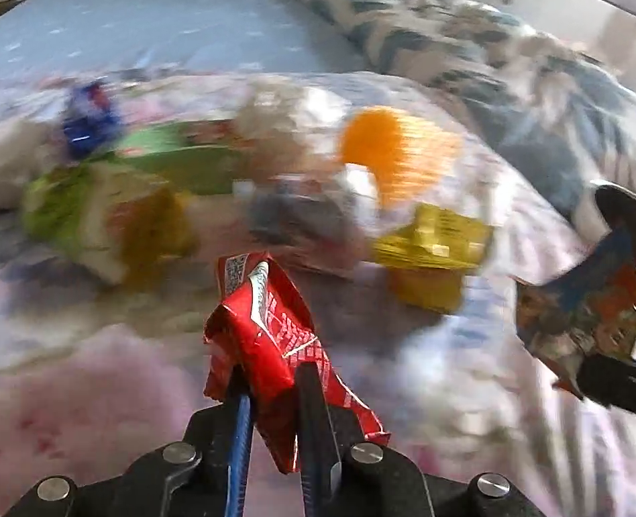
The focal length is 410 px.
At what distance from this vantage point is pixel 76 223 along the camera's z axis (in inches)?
7.66

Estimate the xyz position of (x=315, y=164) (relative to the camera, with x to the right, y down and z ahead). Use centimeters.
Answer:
(-0.1, -6.3, 27.6)

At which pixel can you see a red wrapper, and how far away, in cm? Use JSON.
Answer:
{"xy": [270, 326], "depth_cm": 11.6}

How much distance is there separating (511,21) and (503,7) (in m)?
0.485

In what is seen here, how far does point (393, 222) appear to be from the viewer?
26.7 cm

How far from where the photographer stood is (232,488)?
7.0 centimetres

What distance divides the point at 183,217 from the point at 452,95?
1.381 ft

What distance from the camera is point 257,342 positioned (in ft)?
0.348

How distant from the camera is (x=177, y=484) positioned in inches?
2.69

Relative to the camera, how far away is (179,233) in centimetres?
18.6

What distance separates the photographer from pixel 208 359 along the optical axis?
0.176 metres

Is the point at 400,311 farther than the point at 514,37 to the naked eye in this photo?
No

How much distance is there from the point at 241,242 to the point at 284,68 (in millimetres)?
579

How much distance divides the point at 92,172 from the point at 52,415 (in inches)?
5.12

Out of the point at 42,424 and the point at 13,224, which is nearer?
the point at 42,424

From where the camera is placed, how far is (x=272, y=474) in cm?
14.2

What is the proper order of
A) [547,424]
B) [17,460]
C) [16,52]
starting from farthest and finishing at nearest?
[16,52] > [547,424] > [17,460]

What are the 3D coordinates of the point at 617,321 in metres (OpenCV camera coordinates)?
(0.121, 0.023, 0.133)
